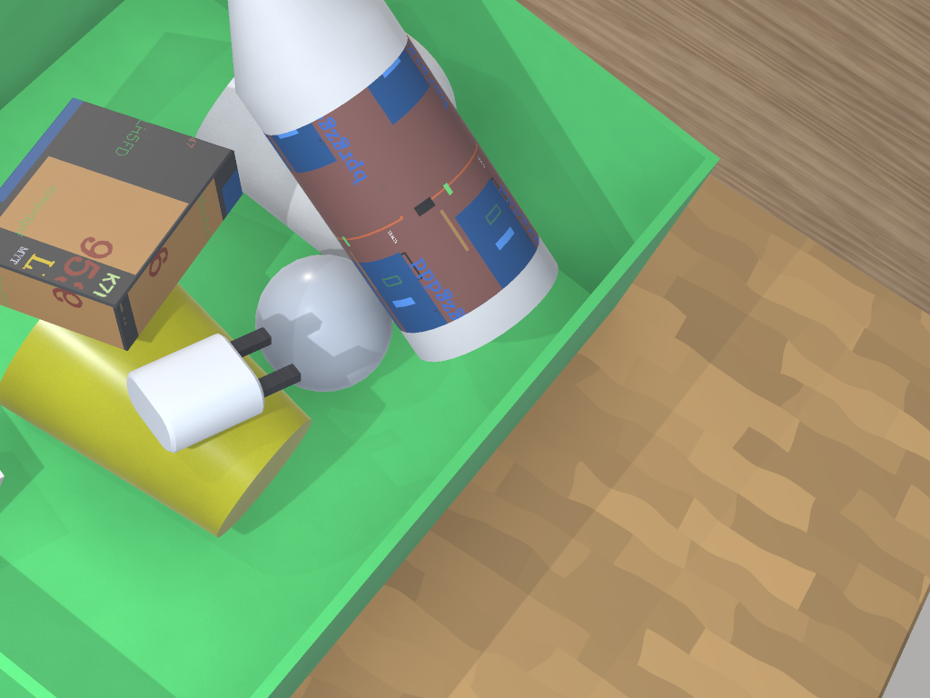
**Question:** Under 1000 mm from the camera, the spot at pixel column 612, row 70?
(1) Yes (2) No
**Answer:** (2)

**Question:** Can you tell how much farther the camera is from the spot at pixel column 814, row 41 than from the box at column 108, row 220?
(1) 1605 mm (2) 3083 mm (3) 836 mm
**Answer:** (1)

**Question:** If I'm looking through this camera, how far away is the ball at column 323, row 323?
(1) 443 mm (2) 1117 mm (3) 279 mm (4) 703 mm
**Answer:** (2)

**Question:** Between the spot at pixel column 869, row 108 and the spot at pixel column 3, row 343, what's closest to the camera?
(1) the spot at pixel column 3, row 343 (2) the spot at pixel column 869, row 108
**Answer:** (1)

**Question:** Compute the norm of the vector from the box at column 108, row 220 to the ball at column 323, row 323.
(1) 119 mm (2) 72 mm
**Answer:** (1)

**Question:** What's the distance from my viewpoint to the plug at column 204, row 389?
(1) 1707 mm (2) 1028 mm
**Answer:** (2)

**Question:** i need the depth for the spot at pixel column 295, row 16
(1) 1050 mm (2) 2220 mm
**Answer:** (1)

